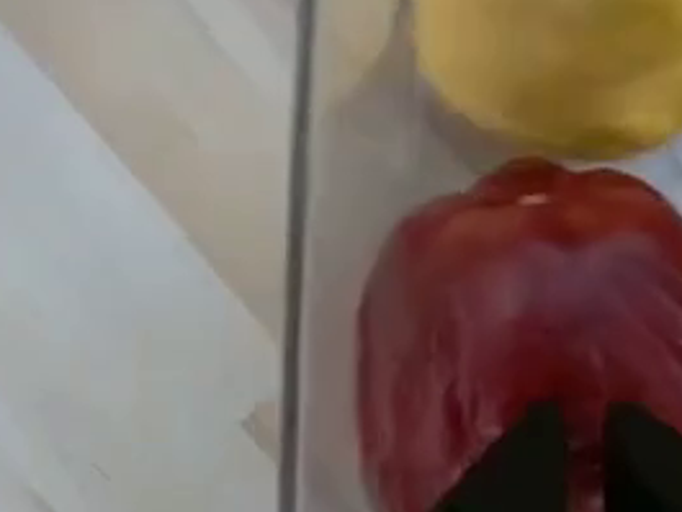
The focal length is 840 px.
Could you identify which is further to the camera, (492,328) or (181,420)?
(181,420)

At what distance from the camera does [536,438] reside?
88 mm

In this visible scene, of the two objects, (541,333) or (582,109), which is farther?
(582,109)

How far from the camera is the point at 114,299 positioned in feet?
0.69

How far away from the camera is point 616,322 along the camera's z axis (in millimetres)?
111

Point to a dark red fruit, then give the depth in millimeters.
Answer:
(541, 315), 112 millimeters

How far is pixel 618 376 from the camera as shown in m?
0.11

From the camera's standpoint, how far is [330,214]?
7.81 inches

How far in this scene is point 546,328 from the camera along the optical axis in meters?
0.11

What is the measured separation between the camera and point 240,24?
0.645 feet

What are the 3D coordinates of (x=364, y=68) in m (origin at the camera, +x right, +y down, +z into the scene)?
(0.006, -0.042, 0.193)

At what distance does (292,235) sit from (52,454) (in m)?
0.08

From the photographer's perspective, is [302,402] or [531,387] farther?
[302,402]

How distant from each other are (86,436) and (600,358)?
5.69 inches

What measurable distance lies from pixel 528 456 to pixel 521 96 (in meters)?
0.09

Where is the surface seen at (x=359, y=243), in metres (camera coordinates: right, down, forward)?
(0.005, -0.003, 0.198)

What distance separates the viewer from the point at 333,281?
7.88 inches

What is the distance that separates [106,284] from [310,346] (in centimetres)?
4.9
